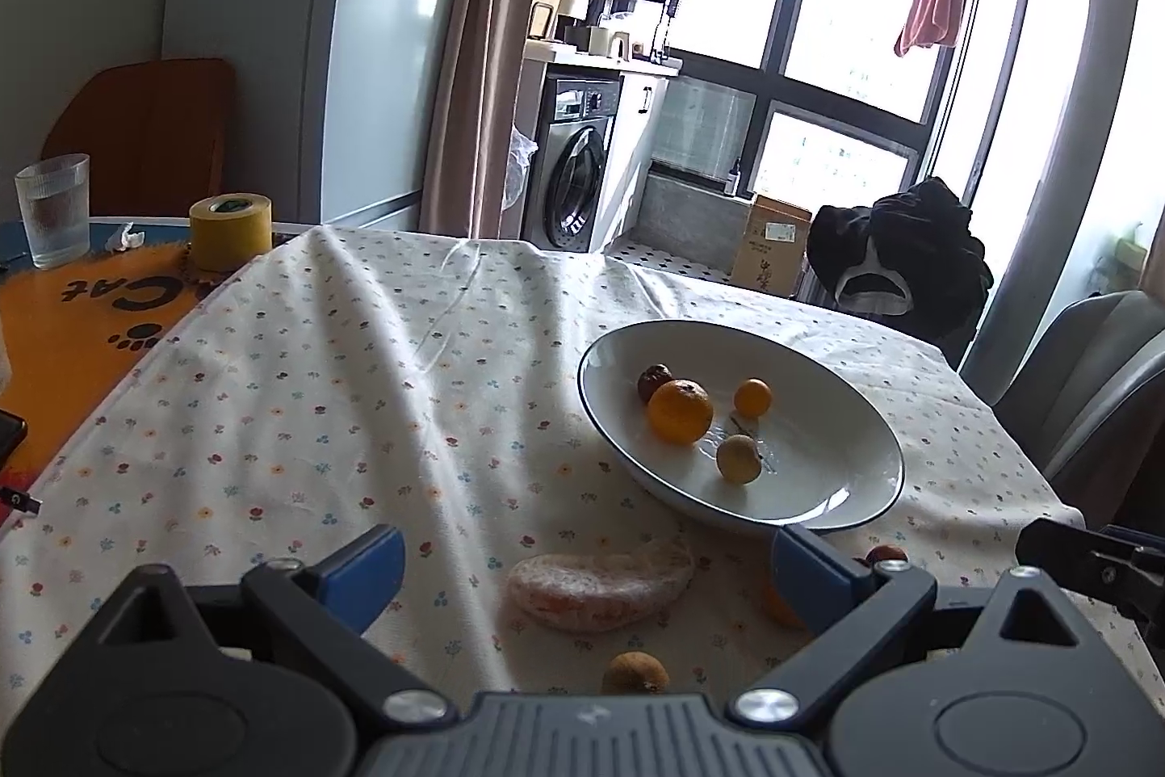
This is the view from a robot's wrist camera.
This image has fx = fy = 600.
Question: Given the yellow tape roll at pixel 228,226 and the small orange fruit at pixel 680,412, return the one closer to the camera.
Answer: small orange fruit

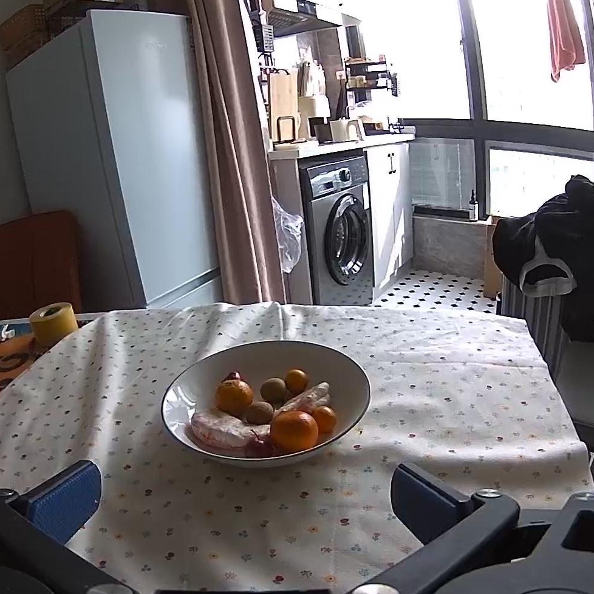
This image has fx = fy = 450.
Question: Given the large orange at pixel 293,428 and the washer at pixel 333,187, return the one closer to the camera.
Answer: large orange

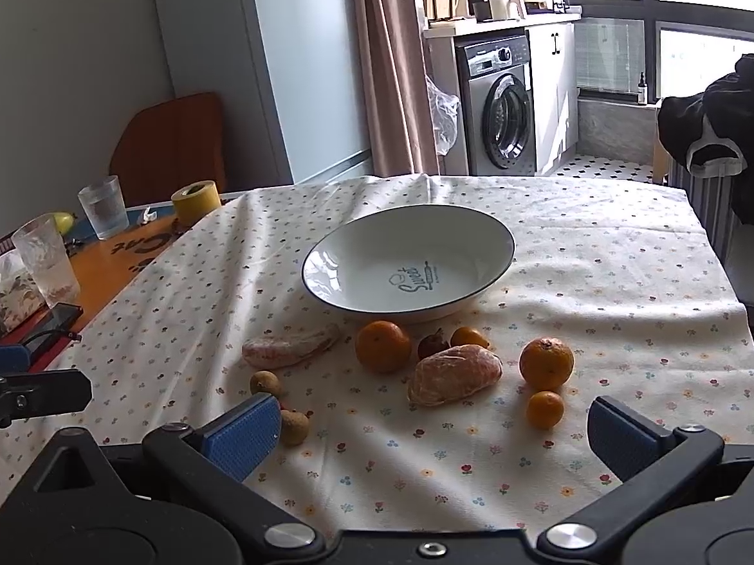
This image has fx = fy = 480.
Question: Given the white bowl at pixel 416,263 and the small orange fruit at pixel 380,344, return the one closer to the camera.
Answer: small orange fruit

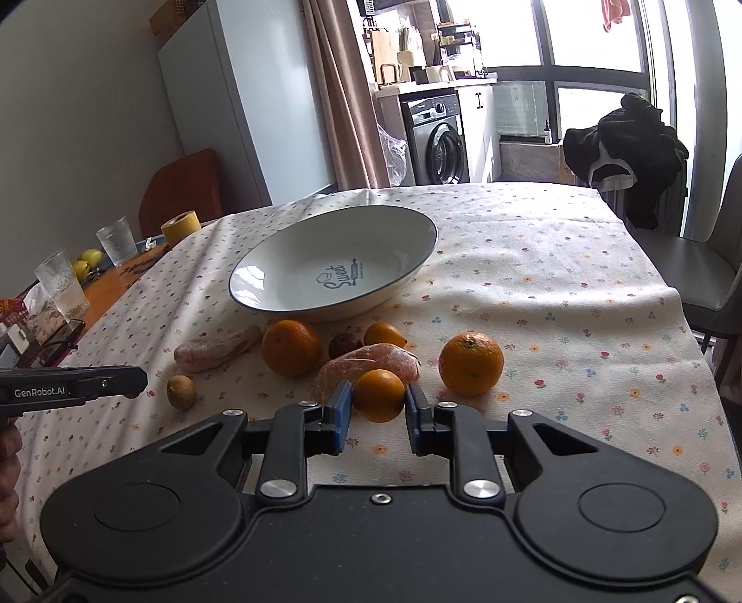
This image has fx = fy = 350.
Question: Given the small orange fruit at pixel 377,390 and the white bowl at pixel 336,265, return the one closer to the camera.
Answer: small orange fruit

